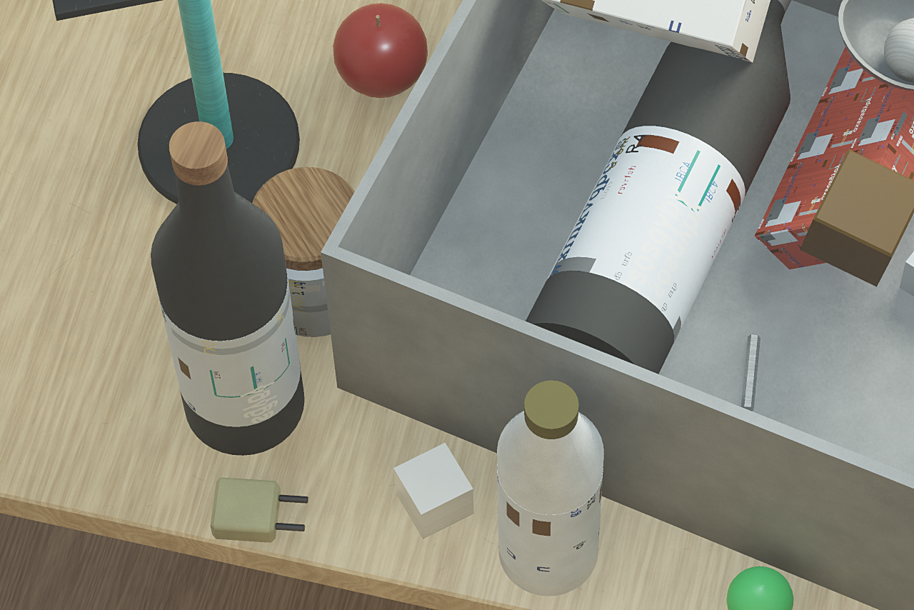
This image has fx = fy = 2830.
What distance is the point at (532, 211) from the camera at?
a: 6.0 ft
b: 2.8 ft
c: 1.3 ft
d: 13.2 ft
a
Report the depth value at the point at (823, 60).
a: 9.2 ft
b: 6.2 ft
b
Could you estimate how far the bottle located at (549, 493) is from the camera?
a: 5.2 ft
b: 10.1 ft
a
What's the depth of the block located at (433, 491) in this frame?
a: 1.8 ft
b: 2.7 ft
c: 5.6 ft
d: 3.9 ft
c
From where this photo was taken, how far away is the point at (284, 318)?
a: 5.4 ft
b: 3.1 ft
a
